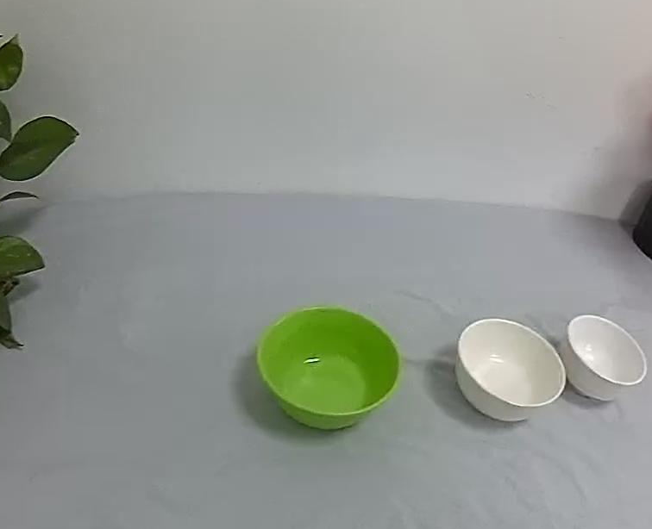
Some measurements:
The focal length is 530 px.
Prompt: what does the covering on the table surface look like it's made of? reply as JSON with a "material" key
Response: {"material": "fabric"}

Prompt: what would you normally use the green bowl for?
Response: It's normally used for holding or serving food.

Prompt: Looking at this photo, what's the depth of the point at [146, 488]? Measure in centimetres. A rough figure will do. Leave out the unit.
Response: 36

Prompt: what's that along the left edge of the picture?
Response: It's a plant with green leaves, only partly in view.

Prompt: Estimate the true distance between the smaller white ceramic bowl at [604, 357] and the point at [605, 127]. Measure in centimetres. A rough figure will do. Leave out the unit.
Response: 37

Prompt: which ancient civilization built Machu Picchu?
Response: The Inca

